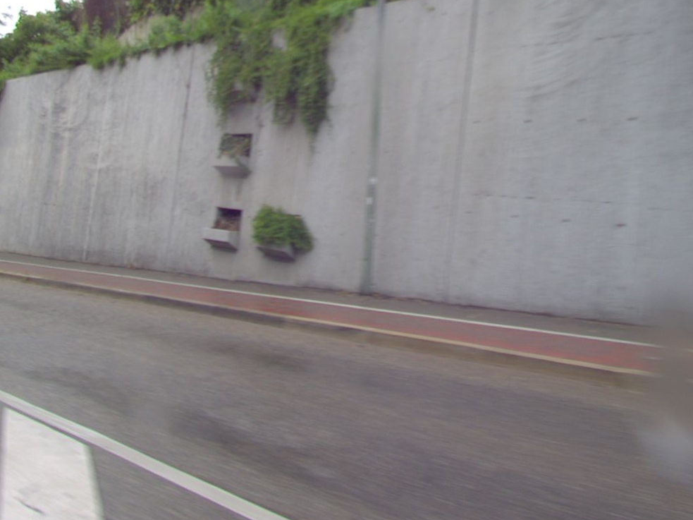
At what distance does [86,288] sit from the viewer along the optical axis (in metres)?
17.0

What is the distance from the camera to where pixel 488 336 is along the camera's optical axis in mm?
9503

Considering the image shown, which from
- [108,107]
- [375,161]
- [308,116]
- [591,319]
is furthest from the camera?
[108,107]

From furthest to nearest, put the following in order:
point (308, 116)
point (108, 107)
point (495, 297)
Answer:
point (108, 107)
point (308, 116)
point (495, 297)

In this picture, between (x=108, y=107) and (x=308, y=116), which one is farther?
(x=108, y=107)

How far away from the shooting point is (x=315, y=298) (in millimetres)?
11672

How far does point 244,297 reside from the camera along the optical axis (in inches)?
509

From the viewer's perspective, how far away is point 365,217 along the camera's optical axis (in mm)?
11109

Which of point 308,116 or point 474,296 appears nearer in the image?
point 474,296

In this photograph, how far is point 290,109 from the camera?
12013 millimetres

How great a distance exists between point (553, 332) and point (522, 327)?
16.2 inches

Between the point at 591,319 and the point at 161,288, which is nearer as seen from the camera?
the point at 591,319

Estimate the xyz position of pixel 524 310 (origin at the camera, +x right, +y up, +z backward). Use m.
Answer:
(2.27, -0.62, -9.25)

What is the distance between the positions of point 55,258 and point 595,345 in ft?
47.3

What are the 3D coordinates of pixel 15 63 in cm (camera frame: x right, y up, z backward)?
(-1535, 882, -3140)

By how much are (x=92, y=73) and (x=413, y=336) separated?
12938mm

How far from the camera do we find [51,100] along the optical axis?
19.6 m

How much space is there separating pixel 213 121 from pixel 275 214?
102 inches

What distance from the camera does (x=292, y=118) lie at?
12336 millimetres

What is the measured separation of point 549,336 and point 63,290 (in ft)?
39.2

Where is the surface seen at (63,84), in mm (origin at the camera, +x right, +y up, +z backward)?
(-7849, 4705, -18814)

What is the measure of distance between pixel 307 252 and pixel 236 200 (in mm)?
2171

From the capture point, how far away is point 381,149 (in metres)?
10.4
